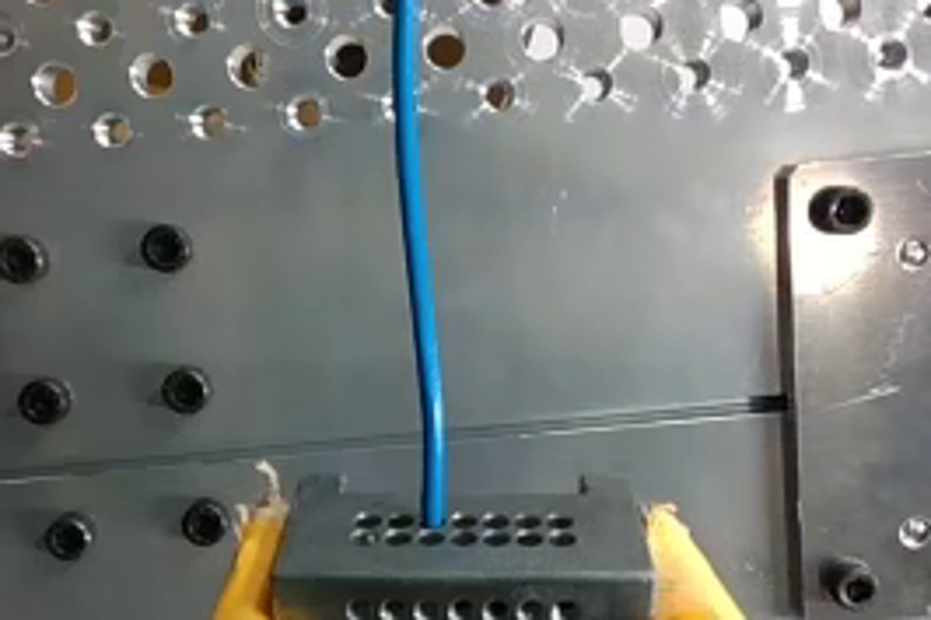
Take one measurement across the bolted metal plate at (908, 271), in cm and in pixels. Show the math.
True span ≈ 9.9 cm
Edges: (905, 158), (921, 613)
Span in the image = √((921 - 905)² + (613 - 158)²) = 455 px
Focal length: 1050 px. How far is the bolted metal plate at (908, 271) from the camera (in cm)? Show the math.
Depth = focal length · true span / span in the image = 1050 · 9.9 / 455 = 22.8 cm
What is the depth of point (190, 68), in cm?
21.6
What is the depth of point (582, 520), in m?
0.120
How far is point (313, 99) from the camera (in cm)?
21.7
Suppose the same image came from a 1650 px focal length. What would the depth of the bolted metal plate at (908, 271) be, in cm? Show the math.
Depth = focal length · true span / span in the image = 1650 · 9.9 / 455 = 35.9 cm
